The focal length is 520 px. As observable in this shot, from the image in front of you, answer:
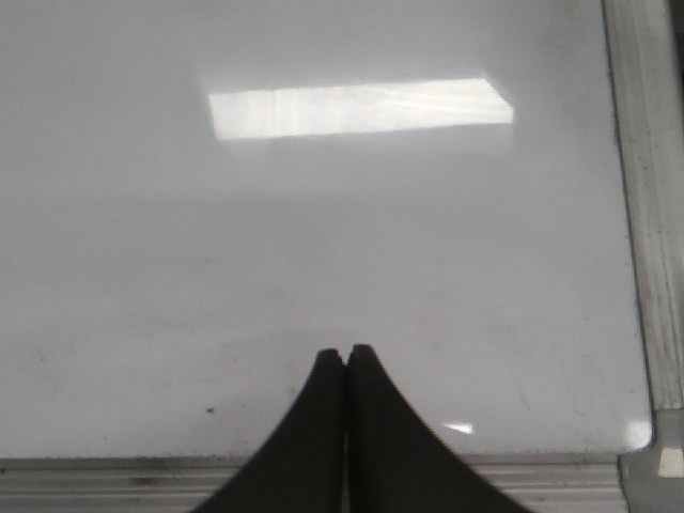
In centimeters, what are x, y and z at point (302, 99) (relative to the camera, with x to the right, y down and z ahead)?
(-1.4, -4.7, 16.8)

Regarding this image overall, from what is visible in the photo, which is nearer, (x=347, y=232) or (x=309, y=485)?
(x=309, y=485)

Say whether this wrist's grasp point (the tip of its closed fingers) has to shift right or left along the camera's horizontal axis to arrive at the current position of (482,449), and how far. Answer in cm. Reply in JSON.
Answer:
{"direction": "right", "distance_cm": 3.6}

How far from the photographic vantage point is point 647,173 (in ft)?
0.53

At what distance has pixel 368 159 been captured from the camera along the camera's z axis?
0.17 metres

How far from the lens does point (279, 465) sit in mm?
71

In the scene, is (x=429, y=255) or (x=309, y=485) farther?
(x=429, y=255)

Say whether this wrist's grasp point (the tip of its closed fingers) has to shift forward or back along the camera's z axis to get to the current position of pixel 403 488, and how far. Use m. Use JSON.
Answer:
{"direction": "back", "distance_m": 0.052}

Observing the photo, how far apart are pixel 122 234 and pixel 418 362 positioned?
0.10m

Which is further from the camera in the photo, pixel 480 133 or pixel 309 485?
pixel 480 133

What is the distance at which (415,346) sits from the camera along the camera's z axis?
0.15 meters

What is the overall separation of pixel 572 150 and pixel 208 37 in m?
0.12

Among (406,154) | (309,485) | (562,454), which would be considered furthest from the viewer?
(406,154)

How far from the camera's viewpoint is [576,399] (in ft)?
0.49

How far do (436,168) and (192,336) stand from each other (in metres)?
0.09

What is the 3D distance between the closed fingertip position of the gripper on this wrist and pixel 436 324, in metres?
0.05

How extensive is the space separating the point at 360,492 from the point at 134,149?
0.12 meters

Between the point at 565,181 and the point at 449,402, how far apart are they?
0.08 meters

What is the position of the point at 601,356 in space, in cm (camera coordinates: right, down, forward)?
(7.3, 3.2, 15.2)

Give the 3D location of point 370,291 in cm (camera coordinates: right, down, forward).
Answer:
(0.7, 1.4, 15.7)

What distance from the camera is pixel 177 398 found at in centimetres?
14.9

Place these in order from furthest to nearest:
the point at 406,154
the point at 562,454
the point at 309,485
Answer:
the point at 406,154 > the point at 562,454 > the point at 309,485

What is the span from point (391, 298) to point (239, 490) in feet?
0.32

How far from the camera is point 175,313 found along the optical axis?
154 millimetres

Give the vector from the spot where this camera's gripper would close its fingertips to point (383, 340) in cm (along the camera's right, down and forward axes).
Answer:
(1.0, -0.4, 3.7)

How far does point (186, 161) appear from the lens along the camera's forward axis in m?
0.16

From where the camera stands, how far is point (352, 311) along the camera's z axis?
0.511 feet
